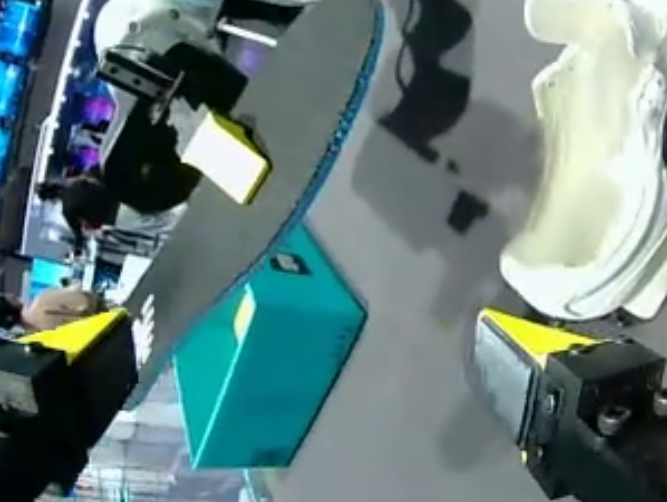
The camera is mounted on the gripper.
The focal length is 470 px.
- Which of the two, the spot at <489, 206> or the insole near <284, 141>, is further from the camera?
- The spot at <489, 206>
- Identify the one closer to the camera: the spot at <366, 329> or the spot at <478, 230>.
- The spot at <478, 230>
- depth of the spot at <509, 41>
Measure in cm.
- Roughly 40.7 cm
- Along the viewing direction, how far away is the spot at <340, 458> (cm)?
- Roughly 55.4 cm
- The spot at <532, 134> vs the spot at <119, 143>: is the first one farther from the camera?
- Yes
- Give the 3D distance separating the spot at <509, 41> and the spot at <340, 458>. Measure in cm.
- Roughly 51.2 cm
